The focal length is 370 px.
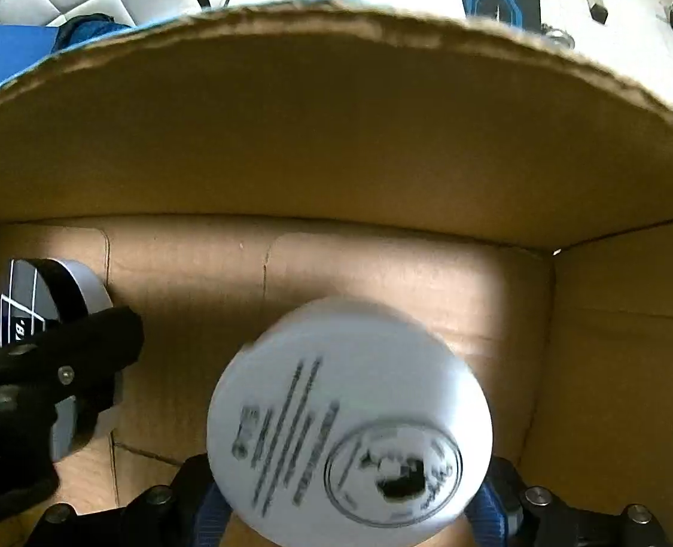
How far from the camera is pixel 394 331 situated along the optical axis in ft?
0.23

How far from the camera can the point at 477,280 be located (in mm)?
140

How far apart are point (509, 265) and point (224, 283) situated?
0.12 m

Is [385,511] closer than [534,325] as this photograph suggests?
Yes

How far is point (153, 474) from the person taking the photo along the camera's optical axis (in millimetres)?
139

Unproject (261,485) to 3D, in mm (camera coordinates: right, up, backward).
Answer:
(-18, -48, -74)

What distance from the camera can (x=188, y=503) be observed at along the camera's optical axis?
0.225 ft

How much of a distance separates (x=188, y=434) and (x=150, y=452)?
0.03 m

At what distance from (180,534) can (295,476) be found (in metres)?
0.03

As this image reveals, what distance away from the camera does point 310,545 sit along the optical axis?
75 mm

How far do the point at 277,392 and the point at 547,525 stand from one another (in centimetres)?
6.5

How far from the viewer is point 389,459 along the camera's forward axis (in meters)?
0.07

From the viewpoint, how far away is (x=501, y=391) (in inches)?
5.35

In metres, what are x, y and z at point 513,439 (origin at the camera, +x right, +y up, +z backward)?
(0.077, -0.070, -0.134)

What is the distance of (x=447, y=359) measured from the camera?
70 millimetres

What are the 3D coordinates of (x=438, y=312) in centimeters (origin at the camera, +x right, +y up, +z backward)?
(4.0, -1.5, -14.0)

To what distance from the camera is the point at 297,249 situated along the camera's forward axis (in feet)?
0.47

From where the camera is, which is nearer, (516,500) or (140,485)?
(516,500)

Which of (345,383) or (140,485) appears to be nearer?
(345,383)

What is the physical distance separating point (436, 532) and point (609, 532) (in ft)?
0.15

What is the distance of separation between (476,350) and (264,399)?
0.10 meters
